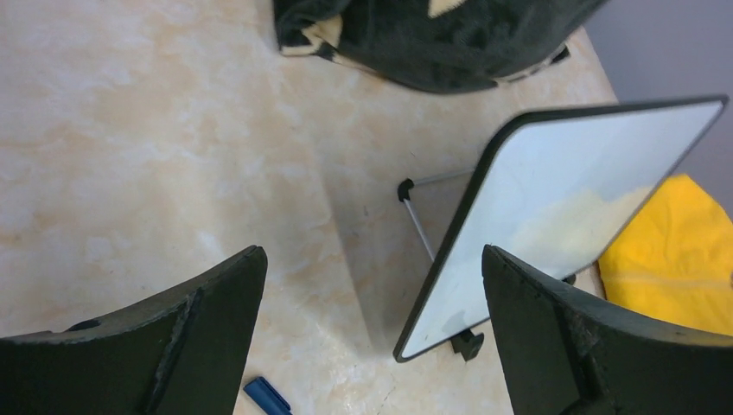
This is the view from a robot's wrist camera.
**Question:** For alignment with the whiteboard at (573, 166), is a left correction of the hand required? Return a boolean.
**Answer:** False

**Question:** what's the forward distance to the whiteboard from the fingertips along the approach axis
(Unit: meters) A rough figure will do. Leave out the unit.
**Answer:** 0.08

